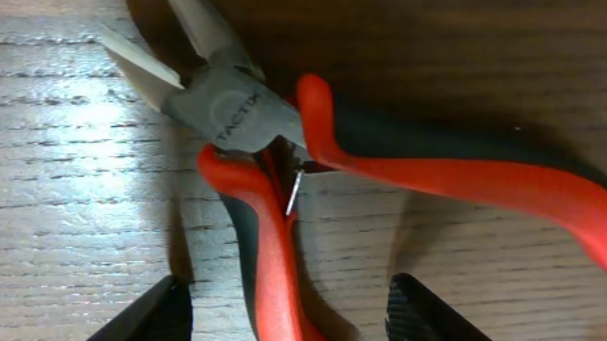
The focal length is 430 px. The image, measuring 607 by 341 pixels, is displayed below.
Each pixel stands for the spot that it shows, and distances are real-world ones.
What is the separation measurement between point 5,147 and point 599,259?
0.118 metres

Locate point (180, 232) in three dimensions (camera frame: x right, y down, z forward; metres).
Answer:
(-0.026, 0.013, 0.088)

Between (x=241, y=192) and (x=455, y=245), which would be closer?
(x=241, y=192)

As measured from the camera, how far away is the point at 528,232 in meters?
0.098

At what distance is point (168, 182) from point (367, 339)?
0.071m

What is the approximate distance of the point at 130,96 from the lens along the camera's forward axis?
7.0 centimetres

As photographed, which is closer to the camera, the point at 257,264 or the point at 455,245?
the point at 257,264

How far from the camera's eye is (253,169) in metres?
0.067

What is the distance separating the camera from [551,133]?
0.082 metres

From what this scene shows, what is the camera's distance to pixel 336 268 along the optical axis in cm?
9.9

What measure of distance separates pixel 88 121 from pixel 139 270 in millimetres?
38

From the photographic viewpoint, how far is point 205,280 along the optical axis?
0.098 m

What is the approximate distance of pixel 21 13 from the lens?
0.196ft

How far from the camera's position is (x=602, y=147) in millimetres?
86

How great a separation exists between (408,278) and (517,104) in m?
0.040

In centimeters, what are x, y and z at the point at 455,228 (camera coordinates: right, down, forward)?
(3.3, 1.3, 9.5)

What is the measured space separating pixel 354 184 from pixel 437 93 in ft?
0.076

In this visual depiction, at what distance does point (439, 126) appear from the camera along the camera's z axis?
0.073 metres

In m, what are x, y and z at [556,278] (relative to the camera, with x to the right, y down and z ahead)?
(0.063, 0.027, 0.109)

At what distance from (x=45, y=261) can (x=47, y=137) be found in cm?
3.3

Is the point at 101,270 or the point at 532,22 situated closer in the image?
the point at 532,22
